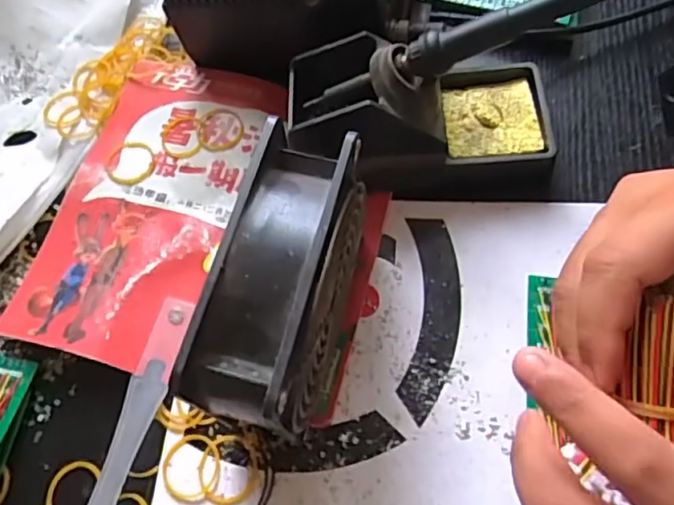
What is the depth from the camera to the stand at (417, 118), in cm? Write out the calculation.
Edges: (289, 95), (554, 145)
Actual size across the line of sight ≈ 15.5 cm
Size in the image = sqrt((554 - 289)^2 + (145 - 95)^2) = 270 px
Focal length ≈ 620 px
Distance from the camera = focal length * actual size / size in the image = 620 * 15.5 / 270 = 35.6 cm
